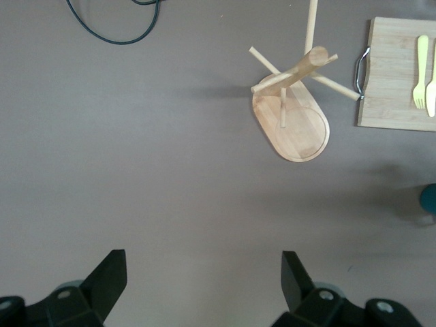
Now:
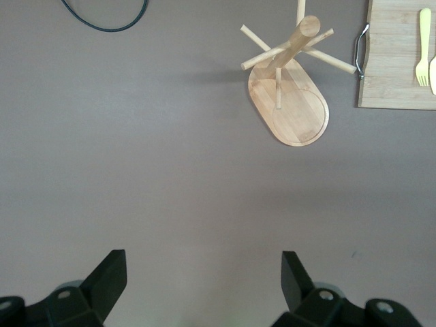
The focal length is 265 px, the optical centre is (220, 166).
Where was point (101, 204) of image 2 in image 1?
[103, 213]
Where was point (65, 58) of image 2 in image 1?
[74, 69]
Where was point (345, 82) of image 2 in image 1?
[346, 102]
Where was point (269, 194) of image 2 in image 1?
[269, 207]
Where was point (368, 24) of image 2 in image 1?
[368, 47]
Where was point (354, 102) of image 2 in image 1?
[354, 121]
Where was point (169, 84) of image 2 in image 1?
[175, 98]
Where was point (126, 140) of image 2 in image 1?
[130, 151]
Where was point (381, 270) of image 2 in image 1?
[376, 284]
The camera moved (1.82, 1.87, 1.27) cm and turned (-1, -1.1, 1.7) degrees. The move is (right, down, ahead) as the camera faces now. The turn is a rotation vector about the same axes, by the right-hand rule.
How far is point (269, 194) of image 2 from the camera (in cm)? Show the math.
Same point in image 1: (269, 207)
Lens distortion: small
With the camera's turn undone = (269, 207) rotated by (1, 1.1, -1.7) degrees = (275, 201)
Parallax in y = 201 − 194 = 7 px, too small to triangulate
Estimated depth ≈ 63.5 cm
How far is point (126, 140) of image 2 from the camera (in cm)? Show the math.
Same point in image 1: (130, 151)
Lens distortion: small
With the camera's turn undone = (130, 151) rotated by (1, 1.1, -1.7) degrees = (135, 149)
Parallax in x = 135 − 126 = 9 px, too small to triangulate
Estimated depth ≈ 62.0 cm
